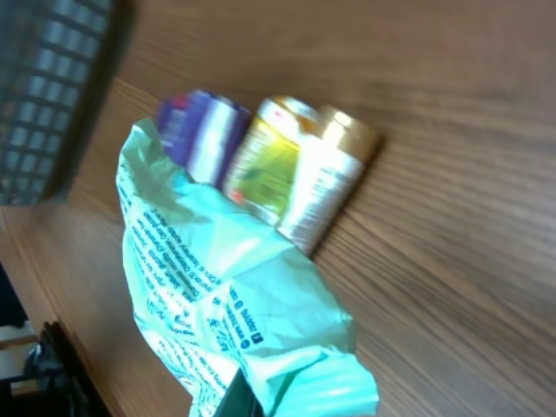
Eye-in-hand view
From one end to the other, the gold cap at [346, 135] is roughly 4.8 cm.
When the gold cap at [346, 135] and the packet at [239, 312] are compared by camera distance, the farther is the gold cap.
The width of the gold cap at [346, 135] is 2.4 cm.
